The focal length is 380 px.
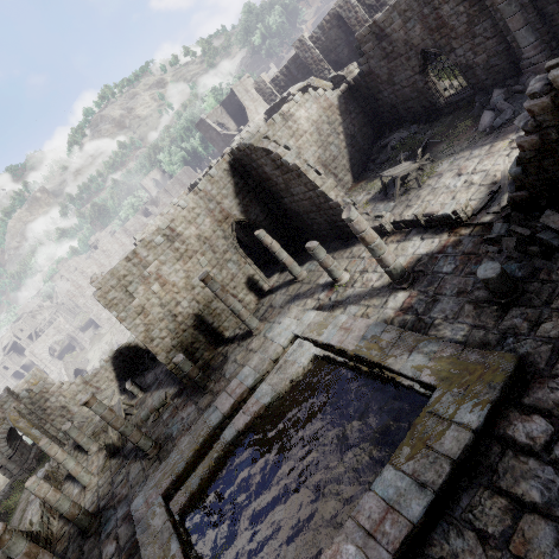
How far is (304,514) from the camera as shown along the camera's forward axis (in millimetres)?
10120

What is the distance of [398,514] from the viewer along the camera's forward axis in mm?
7941

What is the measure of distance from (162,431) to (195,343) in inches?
175

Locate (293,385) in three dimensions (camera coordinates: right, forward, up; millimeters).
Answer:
(413, 14226, -3733)

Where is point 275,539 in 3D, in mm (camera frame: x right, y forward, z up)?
(-176, 10211, -6456)

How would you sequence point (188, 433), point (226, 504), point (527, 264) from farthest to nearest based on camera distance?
point (188, 433)
point (226, 504)
point (527, 264)

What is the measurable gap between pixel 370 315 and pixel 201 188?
11415 mm

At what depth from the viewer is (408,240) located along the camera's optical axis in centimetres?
1541

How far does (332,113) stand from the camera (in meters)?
23.5

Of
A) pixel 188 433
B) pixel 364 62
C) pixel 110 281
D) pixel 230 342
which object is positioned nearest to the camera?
pixel 188 433

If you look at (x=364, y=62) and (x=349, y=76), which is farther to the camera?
(x=349, y=76)

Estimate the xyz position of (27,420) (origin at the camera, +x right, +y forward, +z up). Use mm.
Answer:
(-16367, 23899, -9073)

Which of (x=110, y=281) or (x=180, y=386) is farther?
(x=180, y=386)

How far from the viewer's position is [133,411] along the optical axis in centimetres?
2168

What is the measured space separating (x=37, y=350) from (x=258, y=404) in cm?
5885

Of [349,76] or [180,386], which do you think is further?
[349,76]

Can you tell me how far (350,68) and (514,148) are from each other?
12.7m

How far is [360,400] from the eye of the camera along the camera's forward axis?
1155 cm

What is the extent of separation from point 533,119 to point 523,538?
8.48m

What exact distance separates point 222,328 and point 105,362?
11.7m

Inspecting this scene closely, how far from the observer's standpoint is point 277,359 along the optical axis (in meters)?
15.5

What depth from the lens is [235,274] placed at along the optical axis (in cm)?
2102

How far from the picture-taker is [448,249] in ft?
43.6
